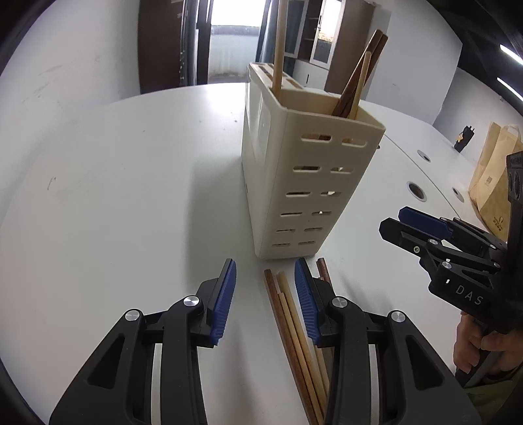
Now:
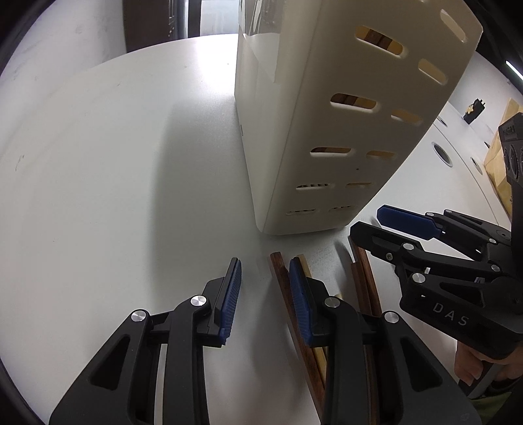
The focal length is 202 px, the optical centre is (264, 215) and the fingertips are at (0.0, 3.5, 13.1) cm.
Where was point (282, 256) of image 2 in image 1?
[272, 273]
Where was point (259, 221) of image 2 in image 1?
[257, 248]
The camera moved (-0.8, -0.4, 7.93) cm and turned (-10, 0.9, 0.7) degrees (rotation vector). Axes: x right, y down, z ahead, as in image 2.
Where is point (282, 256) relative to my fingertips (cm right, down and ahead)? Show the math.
Match in image 1: (272, 273)
Lens distortion: too large to triangulate
Depth ≈ 12.9 cm
Right of the camera = (x - centre x) * depth / focal length = (282 - 264) * 12.9 / 202 = 1.1 cm
Down from the camera = (y - centre y) * depth / focal length = (256 - 215) * 12.9 / 202 = 2.6 cm
From the fingertips = (right, down, depth) - fingertips = (1.1, 2.6, 12.9) - (0.0, 3.5, 13.1) = (1.1, -0.9, -0.2) cm
If I closed now, would that point be between the fingertips? yes
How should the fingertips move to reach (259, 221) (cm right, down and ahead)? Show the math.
Match in image 1: (257, 248)
Lens distortion: small
With the camera's turn undone = (257, 248) rotated by (10, -0.9, -0.7) degrees = (254, 213)
Shift in y = 213 - 221 = -8 px, too small to triangulate
Depth ≈ 12.8 cm
Right of the camera = (x - centre x) * depth / focal length = (259 - 264) * 12.8 / 202 = -0.3 cm
Down from the camera = (y - centre y) * depth / focal length = (221 - 215) * 12.8 / 202 = 0.4 cm
From the fingertips = (right, down, depth) - fingertips = (-0.3, 0.4, 12.8) - (0.0, 3.5, 13.1) = (-0.3, -3.1, -0.3) cm
If I closed now, would that point be between the fingertips? no
